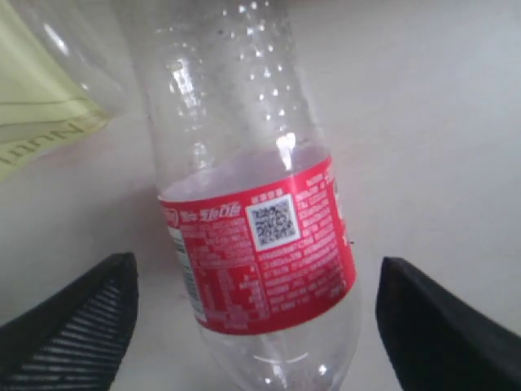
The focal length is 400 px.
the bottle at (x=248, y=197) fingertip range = 3 cm.
